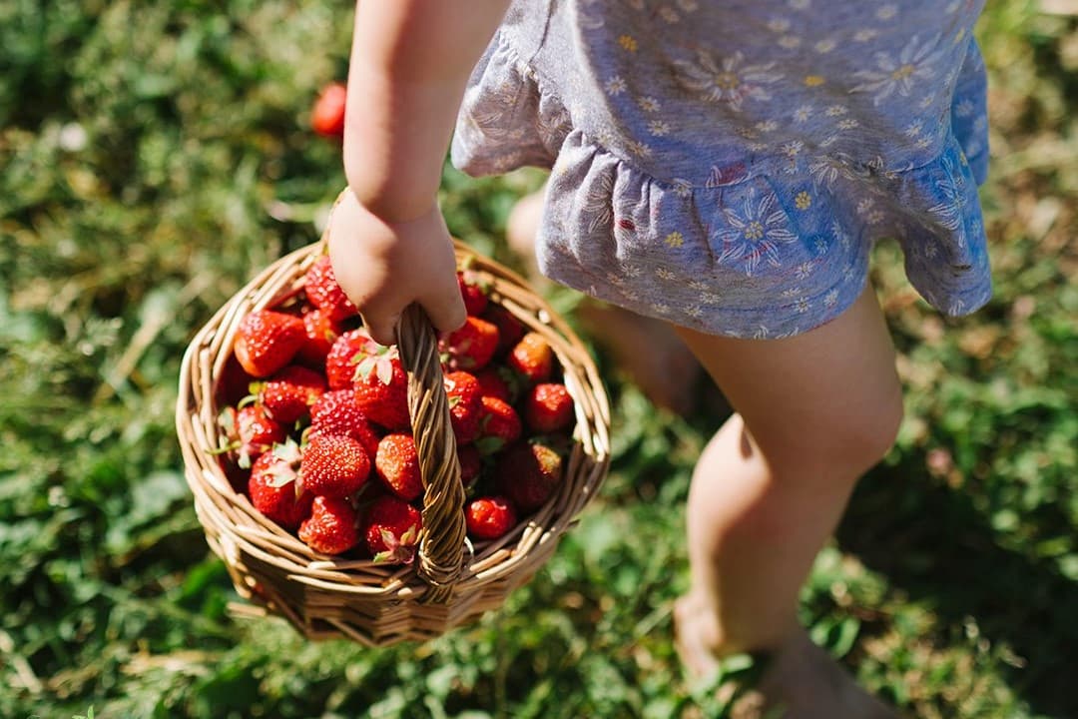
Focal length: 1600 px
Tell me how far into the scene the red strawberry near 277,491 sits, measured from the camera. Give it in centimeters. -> 86.1
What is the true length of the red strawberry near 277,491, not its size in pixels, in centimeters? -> 4.3
